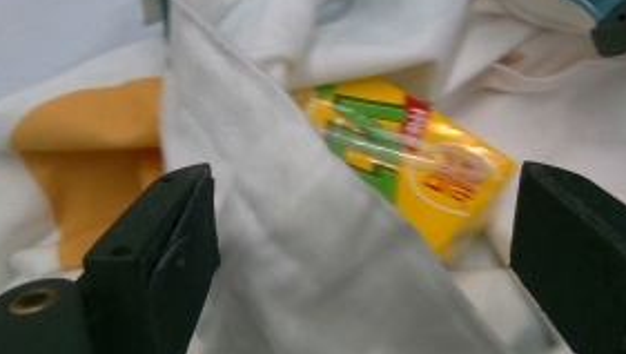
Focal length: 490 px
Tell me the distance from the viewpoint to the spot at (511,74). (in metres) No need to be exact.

approx. 0.24 metres

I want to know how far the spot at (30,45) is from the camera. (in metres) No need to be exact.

approx. 0.26 metres

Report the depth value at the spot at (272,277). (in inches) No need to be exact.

approx. 4 inches

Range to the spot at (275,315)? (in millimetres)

approx. 107 millimetres

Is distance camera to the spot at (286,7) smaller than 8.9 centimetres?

no

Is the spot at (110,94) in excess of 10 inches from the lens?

no

